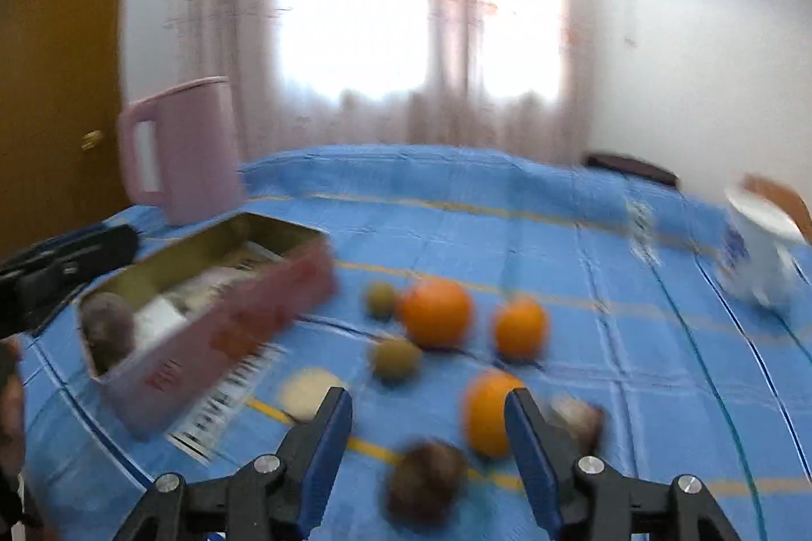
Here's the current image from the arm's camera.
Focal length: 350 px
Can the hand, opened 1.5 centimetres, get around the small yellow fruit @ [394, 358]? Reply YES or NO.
NO.
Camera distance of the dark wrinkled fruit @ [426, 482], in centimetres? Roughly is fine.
12 centimetres.
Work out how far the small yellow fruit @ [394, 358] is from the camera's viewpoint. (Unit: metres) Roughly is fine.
0.19 metres.
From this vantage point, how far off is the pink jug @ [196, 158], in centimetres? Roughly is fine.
40 centimetres.
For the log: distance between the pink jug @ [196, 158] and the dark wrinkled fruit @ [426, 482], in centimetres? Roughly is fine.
51 centimetres.
